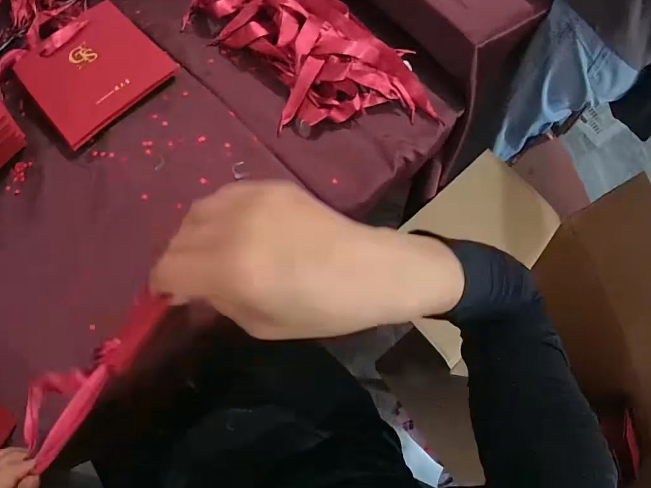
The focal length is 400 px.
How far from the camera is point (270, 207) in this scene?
17.9cm

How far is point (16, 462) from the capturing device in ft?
0.528

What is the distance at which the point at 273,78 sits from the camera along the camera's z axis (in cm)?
41.2

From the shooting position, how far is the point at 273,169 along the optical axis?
378 millimetres

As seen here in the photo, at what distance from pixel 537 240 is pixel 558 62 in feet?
1.227

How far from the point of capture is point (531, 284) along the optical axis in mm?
309

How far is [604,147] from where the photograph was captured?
5.401 feet

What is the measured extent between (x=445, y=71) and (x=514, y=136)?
46.5 centimetres

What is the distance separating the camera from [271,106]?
399 millimetres

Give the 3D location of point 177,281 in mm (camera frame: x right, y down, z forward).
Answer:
(-70, 18, 177)

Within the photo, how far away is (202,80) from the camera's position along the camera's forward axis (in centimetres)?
39.0

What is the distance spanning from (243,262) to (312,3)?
1.254 ft

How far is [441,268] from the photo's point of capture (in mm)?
224

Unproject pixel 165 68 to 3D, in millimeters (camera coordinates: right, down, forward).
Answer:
(-162, -192, 365)

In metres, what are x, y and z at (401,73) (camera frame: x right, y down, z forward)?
(0.098, -0.205, 0.441)
